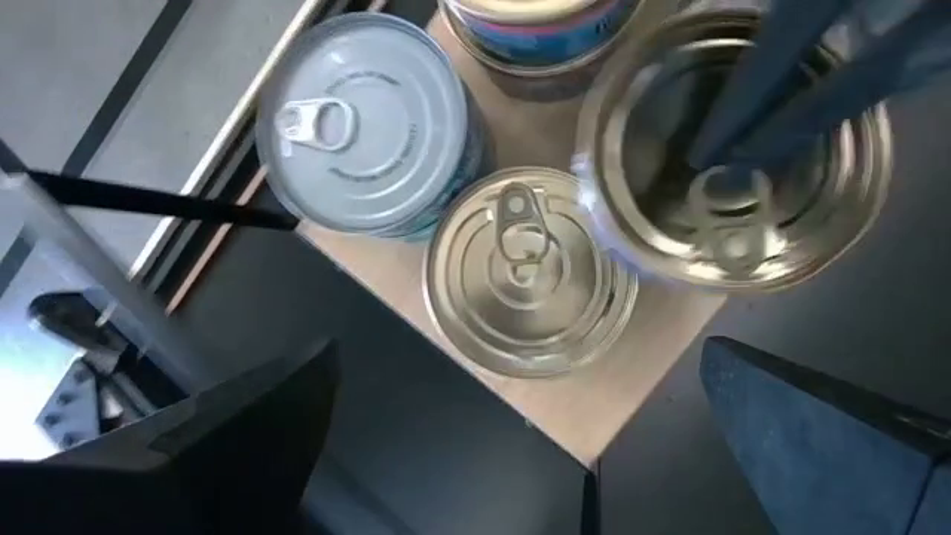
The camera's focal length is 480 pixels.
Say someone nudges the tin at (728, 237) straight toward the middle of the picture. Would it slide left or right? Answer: left
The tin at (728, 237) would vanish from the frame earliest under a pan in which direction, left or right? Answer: left
